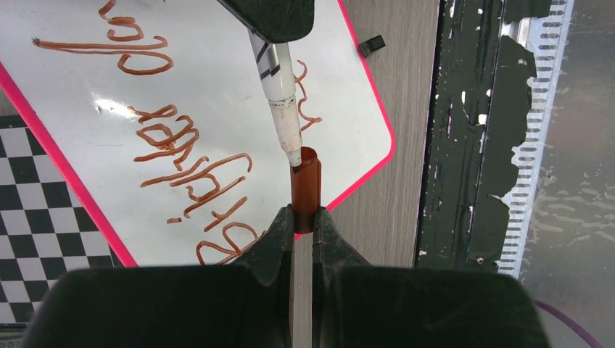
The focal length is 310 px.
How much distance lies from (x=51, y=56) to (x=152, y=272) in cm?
19.8

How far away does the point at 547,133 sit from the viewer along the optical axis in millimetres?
354

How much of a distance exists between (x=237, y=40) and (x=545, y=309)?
0.49 m

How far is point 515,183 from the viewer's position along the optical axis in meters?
0.37

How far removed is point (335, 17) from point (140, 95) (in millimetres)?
204

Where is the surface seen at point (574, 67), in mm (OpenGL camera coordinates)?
(289, 118, -335)

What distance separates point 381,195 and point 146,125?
11.06 inches

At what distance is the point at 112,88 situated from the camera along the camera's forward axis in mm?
185

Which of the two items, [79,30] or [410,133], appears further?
[410,133]

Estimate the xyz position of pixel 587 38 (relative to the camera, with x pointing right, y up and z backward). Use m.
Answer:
(0.296, 0.145, -0.327)

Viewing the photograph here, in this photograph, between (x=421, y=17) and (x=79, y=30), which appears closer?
(x=79, y=30)

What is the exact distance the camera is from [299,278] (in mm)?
92

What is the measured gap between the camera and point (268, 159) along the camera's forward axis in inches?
9.76

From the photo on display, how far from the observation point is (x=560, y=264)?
0.39 m

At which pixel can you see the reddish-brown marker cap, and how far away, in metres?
(305, 190), 0.126 metres

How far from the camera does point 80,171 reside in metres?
0.17

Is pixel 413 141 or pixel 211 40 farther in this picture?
pixel 413 141

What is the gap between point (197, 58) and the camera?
0.716ft
